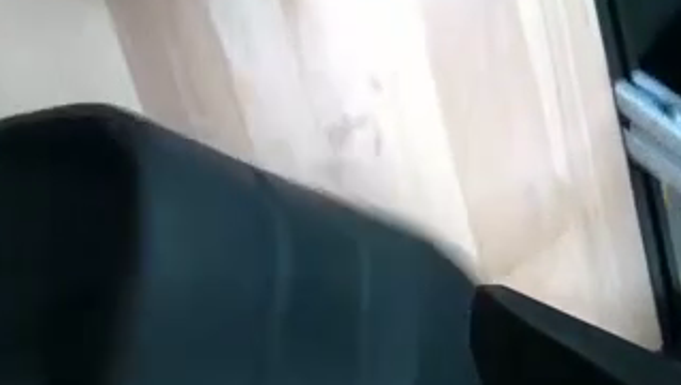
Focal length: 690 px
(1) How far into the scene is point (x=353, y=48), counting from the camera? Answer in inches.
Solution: roughly 8.0 inches
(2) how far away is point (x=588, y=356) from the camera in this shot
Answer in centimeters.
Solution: roughly 8.4 centimeters
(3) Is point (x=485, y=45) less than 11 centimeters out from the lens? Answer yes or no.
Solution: no
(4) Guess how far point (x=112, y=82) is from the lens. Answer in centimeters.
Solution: roughly 15.4 centimeters
